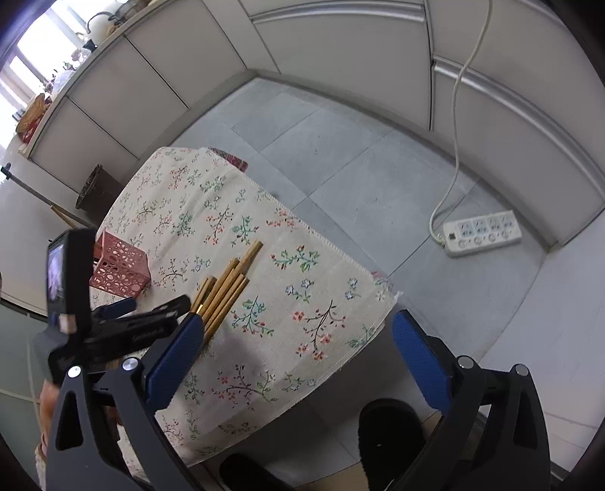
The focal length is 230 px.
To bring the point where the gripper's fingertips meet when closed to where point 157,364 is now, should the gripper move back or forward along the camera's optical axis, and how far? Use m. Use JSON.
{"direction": "back", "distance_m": 0.064}

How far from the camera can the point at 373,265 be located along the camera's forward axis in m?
0.489

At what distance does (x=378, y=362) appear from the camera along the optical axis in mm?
410

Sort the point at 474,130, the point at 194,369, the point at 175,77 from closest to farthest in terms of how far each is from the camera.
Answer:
1. the point at 194,369
2. the point at 474,130
3. the point at 175,77

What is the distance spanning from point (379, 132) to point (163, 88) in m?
1.085

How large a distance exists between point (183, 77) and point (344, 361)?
4.505 feet

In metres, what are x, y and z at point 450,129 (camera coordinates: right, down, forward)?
(0.345, -0.275, 0.395)

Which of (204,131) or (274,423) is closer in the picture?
(274,423)

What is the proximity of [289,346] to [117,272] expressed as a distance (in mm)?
290

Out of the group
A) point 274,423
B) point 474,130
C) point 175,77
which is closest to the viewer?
point 474,130

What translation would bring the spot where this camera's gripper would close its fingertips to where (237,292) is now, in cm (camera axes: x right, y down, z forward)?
(-7.2, 1.4, 13.4)

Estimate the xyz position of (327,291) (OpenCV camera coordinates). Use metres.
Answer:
(0.029, 0.042, 0.228)

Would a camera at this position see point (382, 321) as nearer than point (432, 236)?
Yes

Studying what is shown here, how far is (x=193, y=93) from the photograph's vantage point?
3.167 feet

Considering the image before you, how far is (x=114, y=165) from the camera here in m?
0.946

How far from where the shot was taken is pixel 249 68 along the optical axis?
1.006 m

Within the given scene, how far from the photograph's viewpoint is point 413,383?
369mm

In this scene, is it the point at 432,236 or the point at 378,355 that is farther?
the point at 432,236

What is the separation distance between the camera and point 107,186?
32.82 inches

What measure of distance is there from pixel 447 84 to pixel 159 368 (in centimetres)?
55.6

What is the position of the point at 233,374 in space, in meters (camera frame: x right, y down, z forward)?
(-0.073, 0.139, 0.228)

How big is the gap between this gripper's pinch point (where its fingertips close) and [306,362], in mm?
107

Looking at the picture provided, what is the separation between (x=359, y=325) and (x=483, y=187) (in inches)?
20.99

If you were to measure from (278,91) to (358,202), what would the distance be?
0.768 metres

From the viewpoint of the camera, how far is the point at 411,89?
0.397 metres

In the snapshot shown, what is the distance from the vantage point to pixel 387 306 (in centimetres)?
21.1

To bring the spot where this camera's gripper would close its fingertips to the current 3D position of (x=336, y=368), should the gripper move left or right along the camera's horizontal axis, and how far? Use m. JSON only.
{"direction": "right", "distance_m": 0.036}
